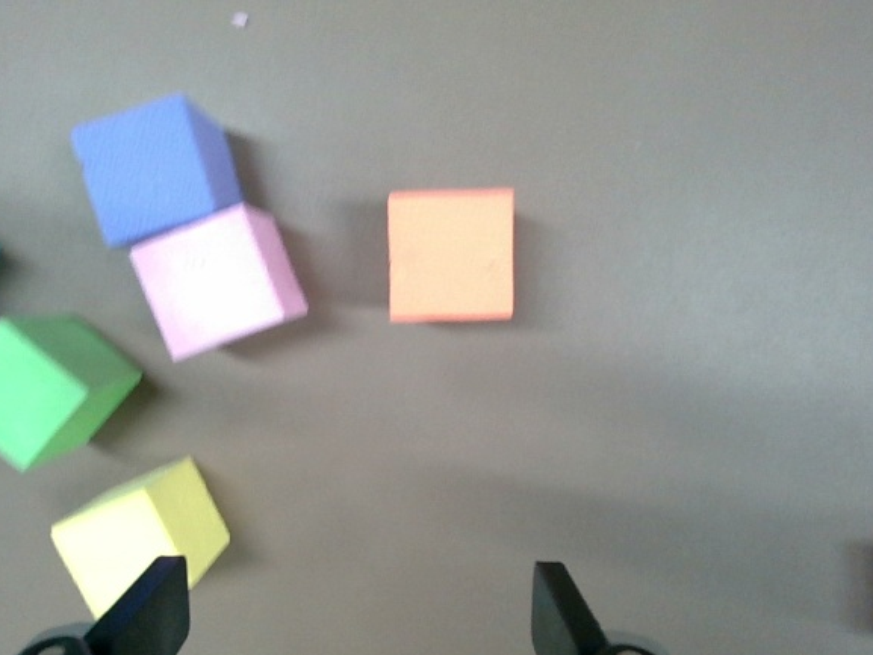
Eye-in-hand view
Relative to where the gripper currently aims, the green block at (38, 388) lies 18 centimetres left and 4 centimetres up.
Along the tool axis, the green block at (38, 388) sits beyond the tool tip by 15 centimetres.
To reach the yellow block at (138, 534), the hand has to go left.
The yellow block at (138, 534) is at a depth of 32 centimetres.
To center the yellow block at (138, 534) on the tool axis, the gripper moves 13 centimetres left and 4 centimetres down.
